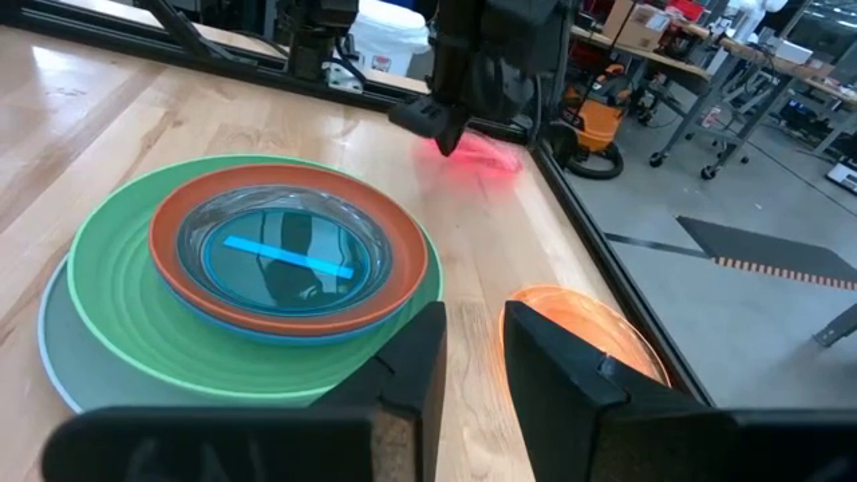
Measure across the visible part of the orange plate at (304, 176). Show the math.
True size ~ 18.7 cm
Edges: (150, 250), (426, 250)
Size in pixels = 426 - 150 = 276 px
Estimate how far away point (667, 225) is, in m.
2.671
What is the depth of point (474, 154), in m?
0.627
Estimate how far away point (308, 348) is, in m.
0.282
